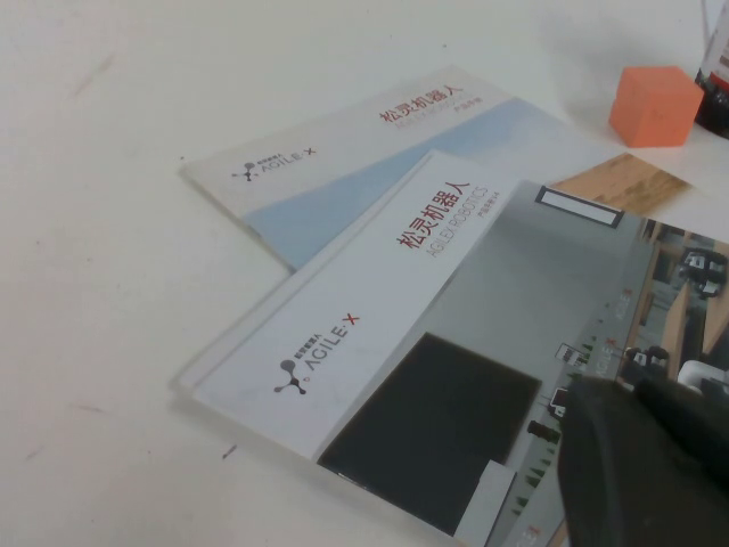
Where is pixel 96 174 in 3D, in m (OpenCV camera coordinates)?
(-0.152, -0.063, 0.404)

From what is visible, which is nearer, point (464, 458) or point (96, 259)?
point (464, 458)

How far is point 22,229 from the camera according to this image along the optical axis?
364 mm

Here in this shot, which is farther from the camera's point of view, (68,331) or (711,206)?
(711,206)

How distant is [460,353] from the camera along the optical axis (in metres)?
0.30

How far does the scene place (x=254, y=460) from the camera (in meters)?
0.26

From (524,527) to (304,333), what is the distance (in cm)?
12.3

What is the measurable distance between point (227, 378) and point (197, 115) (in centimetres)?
23.9

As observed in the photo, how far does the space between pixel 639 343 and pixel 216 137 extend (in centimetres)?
28.0

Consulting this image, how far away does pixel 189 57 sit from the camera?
1.747 ft

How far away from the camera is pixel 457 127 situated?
1.512 ft

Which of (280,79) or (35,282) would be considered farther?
(280,79)

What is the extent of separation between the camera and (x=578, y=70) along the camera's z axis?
537mm

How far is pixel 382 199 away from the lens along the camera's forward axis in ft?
1.28

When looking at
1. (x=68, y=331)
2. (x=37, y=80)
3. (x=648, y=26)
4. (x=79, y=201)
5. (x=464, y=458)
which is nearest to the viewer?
(x=464, y=458)

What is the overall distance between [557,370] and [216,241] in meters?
0.18

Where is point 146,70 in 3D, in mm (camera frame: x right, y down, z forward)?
(-155, -157, 512)

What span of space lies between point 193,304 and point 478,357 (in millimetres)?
133

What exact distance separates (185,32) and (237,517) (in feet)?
1.47

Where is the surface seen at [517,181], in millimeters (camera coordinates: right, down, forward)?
(94, -59, 407)

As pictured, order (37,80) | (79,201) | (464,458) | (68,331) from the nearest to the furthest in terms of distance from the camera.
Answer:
(464,458) < (68,331) < (79,201) < (37,80)

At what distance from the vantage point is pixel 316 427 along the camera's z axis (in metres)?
0.27

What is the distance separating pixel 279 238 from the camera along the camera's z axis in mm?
361
